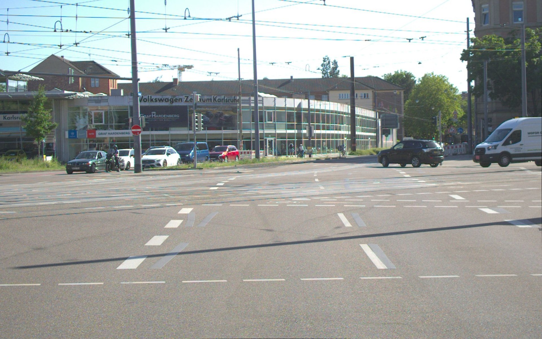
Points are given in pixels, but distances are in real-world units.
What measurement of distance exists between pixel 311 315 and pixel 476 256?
18.2 ft

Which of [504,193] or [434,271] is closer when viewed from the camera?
[434,271]

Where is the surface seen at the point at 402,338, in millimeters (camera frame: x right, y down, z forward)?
(1080, 1391, 7860)

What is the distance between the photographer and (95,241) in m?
16.0

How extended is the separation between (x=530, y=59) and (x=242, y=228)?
211 ft

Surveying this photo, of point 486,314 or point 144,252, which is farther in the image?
point 144,252

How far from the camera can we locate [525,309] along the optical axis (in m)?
9.38

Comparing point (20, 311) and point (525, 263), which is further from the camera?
point (525, 263)

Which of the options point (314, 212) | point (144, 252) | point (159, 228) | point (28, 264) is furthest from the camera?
point (314, 212)

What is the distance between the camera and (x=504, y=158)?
52.1m

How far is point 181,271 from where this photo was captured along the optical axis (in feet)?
40.3

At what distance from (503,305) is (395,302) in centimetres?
106

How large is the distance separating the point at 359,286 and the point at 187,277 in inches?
85.4

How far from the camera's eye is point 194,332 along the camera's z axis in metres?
8.10

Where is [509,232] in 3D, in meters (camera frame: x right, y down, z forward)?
(4.30, 1.17, 17.29)

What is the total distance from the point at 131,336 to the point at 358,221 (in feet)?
39.1

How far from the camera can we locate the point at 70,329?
8.28m

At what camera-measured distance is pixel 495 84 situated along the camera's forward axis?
7472 cm

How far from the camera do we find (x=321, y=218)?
20.0 metres

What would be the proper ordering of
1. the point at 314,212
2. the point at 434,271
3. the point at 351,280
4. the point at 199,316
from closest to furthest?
the point at 199,316 → the point at 351,280 → the point at 434,271 → the point at 314,212

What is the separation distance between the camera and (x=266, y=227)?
1819 centimetres

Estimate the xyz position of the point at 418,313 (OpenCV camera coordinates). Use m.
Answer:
(1.40, 1.37, 9.05)

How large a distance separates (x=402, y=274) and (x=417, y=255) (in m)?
1.99
